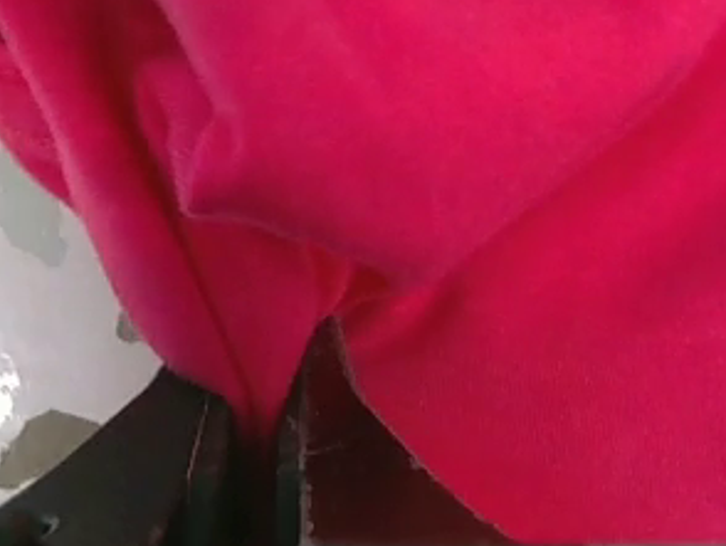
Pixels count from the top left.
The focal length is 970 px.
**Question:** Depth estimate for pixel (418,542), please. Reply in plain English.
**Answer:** The depth of pixel (418,542) is 3.5 cm.

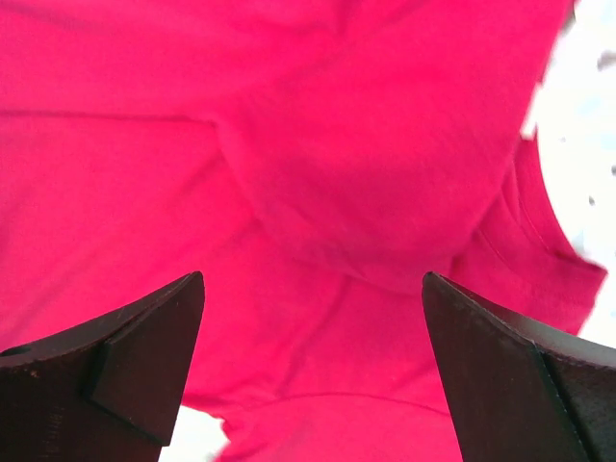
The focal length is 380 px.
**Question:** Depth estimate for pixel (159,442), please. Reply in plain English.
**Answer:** The depth of pixel (159,442) is 10.8 cm.

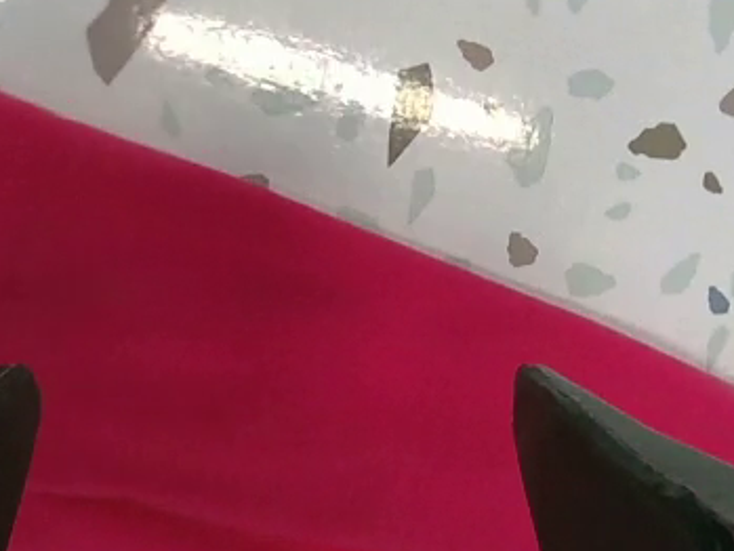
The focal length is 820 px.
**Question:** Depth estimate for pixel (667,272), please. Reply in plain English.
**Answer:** The depth of pixel (667,272) is 25.2 cm.

